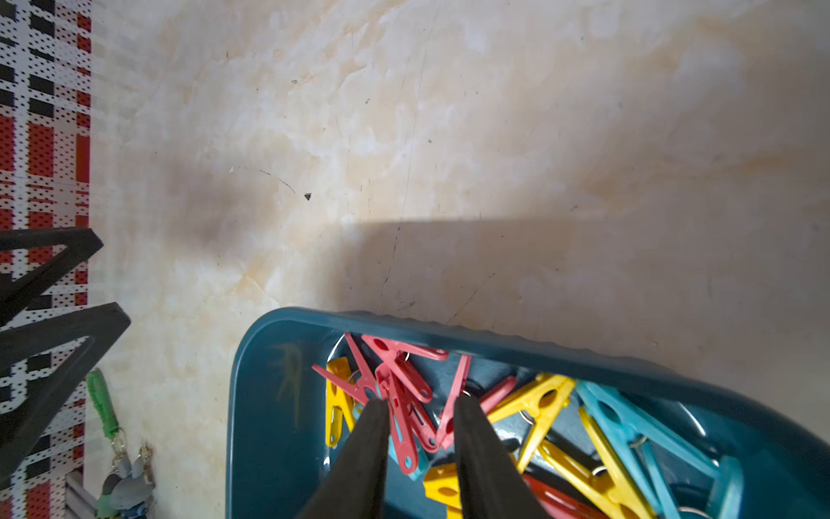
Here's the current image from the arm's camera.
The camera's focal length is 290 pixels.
<question>I need to center on the red clothespin at column 390, row 350. Shift left or right?
a. left
b. right</question>
<answer>a</answer>
<question>I need to center on the yellow A-shaped plastic clothespin at column 338, row 401. Shift left or right?
a. left
b. right</question>
<answer>a</answer>
<question>Please estimate how far the yellow A-shaped plastic clothespin at column 338, row 401 lies ahead of the gripper tips along its pointing axis.
a. 14 cm
b. 7 cm</question>
<answer>b</answer>
<question>How far does the arm still need to advance before the fingertips are even with the red clothespin at column 390, row 350?
a. 11 cm
b. 8 cm
c. 17 cm</question>
<answer>b</answer>
